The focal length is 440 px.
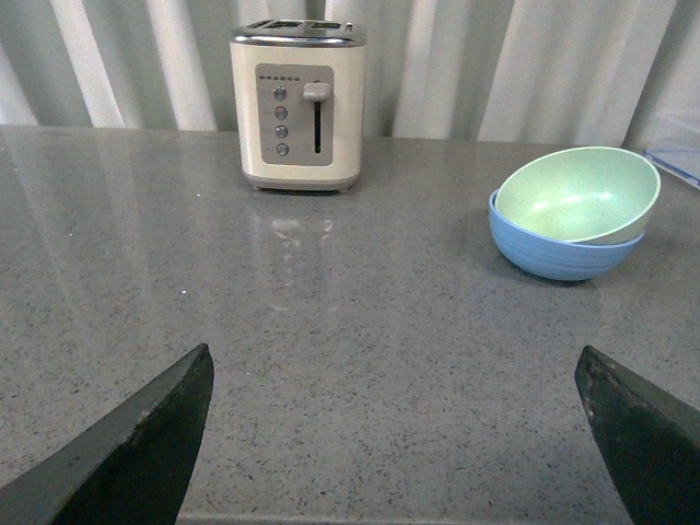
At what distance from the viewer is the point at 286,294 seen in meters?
0.372

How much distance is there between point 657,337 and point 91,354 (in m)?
0.423

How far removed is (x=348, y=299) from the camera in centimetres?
37.0

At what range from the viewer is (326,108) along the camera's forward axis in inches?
18.68

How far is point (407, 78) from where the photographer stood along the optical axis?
72.3cm

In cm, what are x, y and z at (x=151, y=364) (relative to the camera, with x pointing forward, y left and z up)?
(29.7, 13.5, -6.5)

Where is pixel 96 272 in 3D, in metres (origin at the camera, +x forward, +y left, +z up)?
(0.393, 0.229, -0.003)

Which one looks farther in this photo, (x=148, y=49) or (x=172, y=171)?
(x=148, y=49)

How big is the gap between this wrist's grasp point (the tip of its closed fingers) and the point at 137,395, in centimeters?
5.3

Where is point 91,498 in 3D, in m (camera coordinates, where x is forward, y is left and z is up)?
(0.060, 0.036, -0.032)

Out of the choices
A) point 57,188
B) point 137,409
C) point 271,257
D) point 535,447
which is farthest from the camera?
point 57,188

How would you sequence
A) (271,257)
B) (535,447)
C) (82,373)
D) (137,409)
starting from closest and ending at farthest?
(137,409), (535,447), (82,373), (271,257)

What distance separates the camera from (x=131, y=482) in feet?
0.226

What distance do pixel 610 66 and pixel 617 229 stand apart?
0.516 metres

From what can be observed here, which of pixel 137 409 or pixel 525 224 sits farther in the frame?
pixel 525 224

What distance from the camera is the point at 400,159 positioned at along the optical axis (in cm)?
70.2

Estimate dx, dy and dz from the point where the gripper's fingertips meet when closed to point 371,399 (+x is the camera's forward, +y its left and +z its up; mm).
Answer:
(174, -5, -61)

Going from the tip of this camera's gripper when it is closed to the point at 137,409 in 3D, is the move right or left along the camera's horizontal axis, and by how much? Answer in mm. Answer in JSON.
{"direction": "left", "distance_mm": 46}

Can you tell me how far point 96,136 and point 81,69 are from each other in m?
0.108

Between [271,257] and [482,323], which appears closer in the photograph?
[482,323]

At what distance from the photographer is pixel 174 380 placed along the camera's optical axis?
0.274 ft

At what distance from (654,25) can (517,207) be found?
49.6 centimetres

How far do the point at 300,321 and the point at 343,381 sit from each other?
7.2 centimetres

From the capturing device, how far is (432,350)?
31.7 cm

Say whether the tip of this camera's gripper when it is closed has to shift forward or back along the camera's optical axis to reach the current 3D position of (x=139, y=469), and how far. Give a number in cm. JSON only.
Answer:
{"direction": "back", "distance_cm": 3.1}

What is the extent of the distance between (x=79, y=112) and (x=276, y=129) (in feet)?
1.735

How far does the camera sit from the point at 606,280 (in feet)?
1.325
